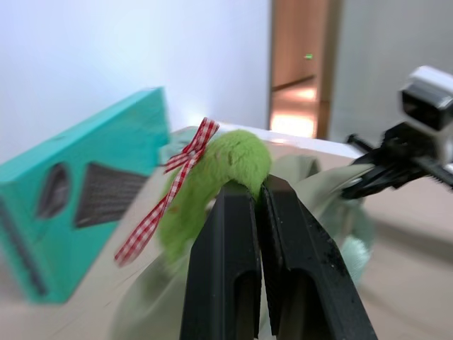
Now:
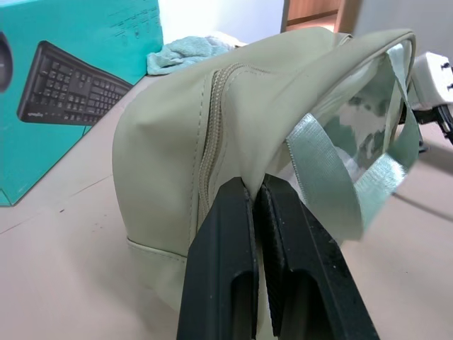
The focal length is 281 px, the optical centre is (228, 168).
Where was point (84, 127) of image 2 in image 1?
[114, 222]
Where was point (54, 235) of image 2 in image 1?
[108, 325]
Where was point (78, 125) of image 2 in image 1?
[111, 221]
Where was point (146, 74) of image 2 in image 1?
[159, 165]
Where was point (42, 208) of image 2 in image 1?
[93, 301]
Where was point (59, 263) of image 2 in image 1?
out of view
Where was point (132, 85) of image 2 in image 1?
[147, 176]
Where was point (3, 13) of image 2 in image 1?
[69, 150]
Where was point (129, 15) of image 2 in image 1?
[145, 120]
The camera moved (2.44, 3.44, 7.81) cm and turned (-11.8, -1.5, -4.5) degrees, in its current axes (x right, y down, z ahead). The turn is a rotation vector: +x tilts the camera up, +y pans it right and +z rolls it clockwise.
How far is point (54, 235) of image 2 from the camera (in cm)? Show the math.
Match in image 1: (108, 325)
Lens distortion: small
With the camera's turn undone = (108, 325) rotated by (11.8, 1.5, 4.5) degrees = (117, 247)
Disparity in x = 117 - 54 = 63 px
Pixels from centre = 117 - 228 = -111 px
Depth = (focal length × move right - pixels from centre × move ahead) / disparity = (281 × 2.44 - (-111) × 7.81) / 63 = (685.64 - (-866.91)) / 63 = 1552.55 / 63 = 24.6 cm
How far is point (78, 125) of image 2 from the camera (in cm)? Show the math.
Match in image 1: (111, 221)
Lens distortion: small
With the camera's turn undone = (111, 221) rotated by (11.8, 1.5, 4.5) degrees = (120, 154)
Disparity in x = 120 - 78 = 42 px
Pixels from centre = 120 - 228 = -108 px
Depth = (focal length × move right - pixels from centre × move ahead) / disparity = (281 × 2.44 - (-108) × 7.81) / 42 = (685.64 - (-843.48)) / 42 = 1529.12 / 42 = 36.4 cm
